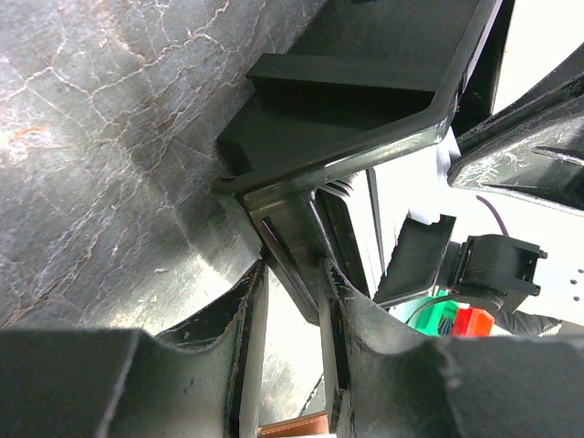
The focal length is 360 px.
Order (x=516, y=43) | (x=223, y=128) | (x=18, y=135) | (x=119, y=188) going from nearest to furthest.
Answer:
(x=18, y=135)
(x=119, y=188)
(x=223, y=128)
(x=516, y=43)

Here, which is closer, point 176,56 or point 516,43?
point 176,56

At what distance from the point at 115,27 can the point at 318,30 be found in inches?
3.63

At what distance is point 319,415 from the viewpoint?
222 millimetres

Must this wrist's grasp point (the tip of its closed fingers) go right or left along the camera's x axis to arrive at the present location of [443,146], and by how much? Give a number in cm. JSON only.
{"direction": "right", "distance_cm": 6.1}

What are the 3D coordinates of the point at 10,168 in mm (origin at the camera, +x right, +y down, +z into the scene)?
(-66, -12, 81)

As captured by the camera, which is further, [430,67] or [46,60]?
[430,67]

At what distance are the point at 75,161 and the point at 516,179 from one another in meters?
0.175

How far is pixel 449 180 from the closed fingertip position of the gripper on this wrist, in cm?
8.0

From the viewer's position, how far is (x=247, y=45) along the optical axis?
136 millimetres

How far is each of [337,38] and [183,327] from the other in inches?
4.94

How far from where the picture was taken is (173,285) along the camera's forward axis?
136 mm

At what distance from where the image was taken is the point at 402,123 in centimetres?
9.9

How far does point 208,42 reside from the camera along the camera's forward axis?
120 mm

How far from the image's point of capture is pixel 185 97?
0.387 feet

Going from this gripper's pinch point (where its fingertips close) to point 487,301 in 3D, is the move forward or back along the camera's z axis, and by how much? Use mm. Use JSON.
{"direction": "forward", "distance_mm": 261}

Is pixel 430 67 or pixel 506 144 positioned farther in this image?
pixel 506 144

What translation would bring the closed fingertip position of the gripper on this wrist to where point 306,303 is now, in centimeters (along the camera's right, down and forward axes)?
(0.6, 1.9, 1.6)

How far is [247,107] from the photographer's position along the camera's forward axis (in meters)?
0.141

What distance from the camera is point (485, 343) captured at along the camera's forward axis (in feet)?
0.109

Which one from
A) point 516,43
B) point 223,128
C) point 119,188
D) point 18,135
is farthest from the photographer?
point 516,43

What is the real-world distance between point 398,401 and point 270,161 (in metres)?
0.087

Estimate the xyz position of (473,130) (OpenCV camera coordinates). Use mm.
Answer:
(78, -40, 159)

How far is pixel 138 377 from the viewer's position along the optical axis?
0.035 meters

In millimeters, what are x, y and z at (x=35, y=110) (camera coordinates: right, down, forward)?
(-61, -25, 82)

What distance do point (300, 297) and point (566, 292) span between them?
1.235 feet
